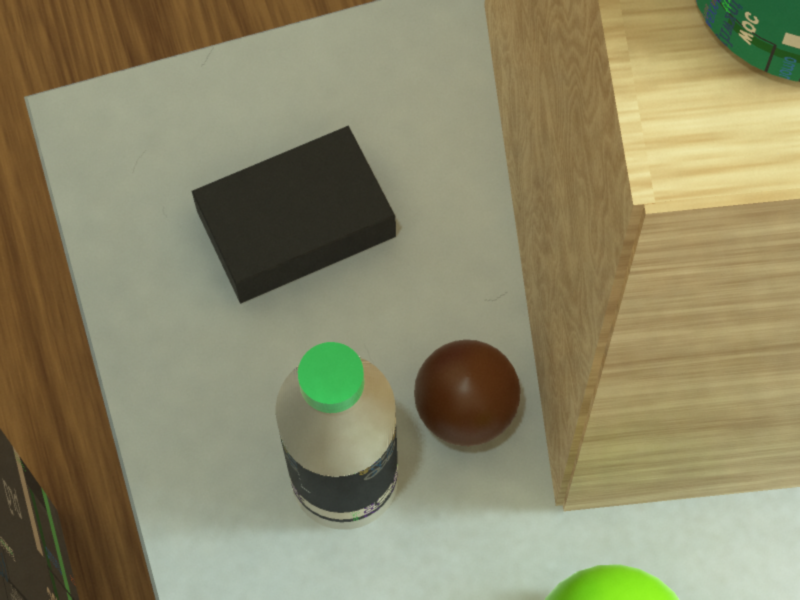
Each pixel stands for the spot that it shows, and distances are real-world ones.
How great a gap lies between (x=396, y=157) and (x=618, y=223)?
40.2 centimetres

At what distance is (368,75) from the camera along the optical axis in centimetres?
104.9

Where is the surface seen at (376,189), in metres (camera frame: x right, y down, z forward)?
(-0.013, -0.062, 0.987)

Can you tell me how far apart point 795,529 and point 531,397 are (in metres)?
0.157

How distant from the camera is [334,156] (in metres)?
0.996

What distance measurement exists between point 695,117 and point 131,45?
1436 mm

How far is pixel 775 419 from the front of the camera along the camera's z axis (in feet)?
2.733

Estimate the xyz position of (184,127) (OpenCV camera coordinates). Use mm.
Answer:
(-127, -101, 1037)

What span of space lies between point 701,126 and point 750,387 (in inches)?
8.04

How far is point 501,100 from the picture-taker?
40.17 inches

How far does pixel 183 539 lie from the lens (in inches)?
37.08

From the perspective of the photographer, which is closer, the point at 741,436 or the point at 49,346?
the point at 741,436

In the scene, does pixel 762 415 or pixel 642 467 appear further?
pixel 642 467

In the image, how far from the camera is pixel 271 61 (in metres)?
1.053

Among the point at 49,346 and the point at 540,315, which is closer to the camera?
the point at 540,315

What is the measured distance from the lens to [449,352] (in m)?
0.927

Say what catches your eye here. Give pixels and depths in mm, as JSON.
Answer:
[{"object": "bottle", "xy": [339, 437], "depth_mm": 824}, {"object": "box", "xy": [294, 214], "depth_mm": 982}]

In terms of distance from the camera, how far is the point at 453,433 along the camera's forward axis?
36.37 inches
